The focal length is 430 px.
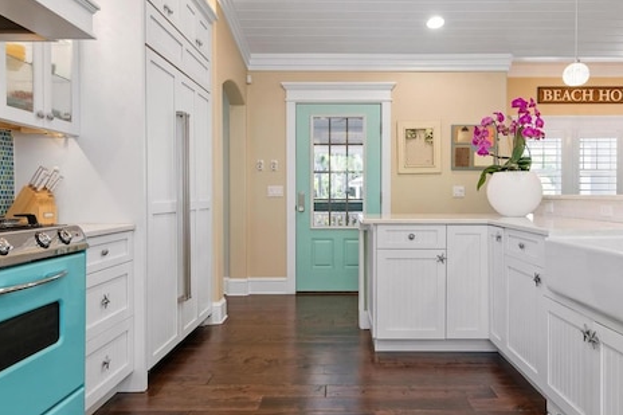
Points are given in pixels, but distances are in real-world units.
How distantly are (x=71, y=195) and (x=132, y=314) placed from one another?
28.2 inches

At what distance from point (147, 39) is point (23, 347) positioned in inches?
65.9

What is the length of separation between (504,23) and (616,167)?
11.0 ft

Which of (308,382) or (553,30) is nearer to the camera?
(308,382)

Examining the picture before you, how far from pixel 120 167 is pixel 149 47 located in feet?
2.27

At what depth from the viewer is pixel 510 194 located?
9.31 feet

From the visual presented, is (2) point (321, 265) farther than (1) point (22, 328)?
Yes

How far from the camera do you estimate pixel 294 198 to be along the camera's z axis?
4.86 m

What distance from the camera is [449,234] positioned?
2818 millimetres

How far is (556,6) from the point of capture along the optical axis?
3.70 meters

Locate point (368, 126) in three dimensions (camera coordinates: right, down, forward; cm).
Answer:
(65, -91, 482)

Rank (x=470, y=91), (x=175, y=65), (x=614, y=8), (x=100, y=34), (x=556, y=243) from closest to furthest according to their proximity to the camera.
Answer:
(x=556, y=243) < (x=100, y=34) < (x=175, y=65) < (x=614, y=8) < (x=470, y=91)

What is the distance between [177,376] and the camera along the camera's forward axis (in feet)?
8.48

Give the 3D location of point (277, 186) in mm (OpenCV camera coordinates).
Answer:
(-373, -241, 4859)

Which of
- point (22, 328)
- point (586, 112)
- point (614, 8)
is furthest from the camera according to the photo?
point (586, 112)

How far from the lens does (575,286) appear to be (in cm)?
162

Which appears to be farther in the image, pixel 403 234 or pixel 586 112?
pixel 586 112

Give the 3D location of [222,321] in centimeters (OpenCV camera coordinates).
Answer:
(-74, 95, 370)

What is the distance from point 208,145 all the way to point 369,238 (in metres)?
1.47

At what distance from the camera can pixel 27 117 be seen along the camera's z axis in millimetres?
2035

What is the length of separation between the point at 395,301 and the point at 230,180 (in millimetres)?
2577

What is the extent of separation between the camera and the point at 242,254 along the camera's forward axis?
189 inches

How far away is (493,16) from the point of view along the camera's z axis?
3910mm
